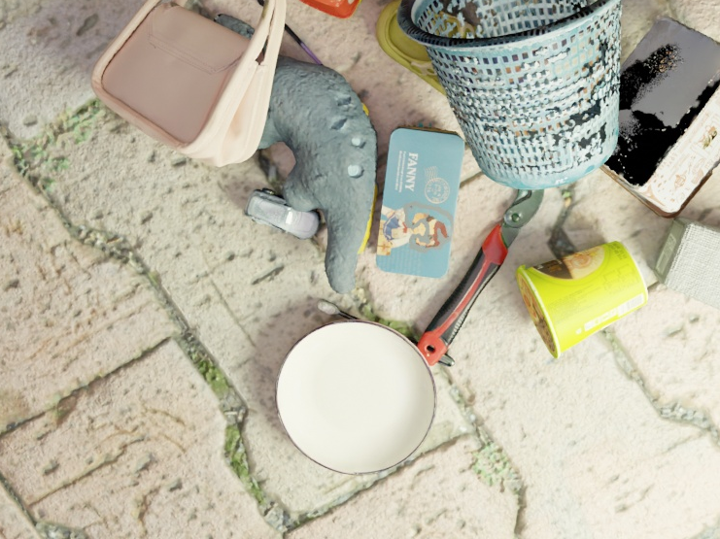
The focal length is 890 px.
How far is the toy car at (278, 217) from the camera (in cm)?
105.2
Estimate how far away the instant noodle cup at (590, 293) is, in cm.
101.5
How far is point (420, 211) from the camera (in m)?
0.988
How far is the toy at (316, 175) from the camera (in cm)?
101.4
